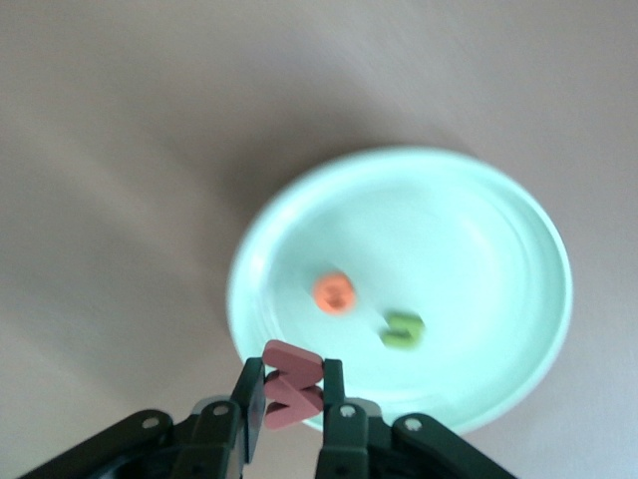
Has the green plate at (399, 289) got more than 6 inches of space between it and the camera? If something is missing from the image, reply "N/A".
Yes
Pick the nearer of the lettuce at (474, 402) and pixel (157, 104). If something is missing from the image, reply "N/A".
N/A
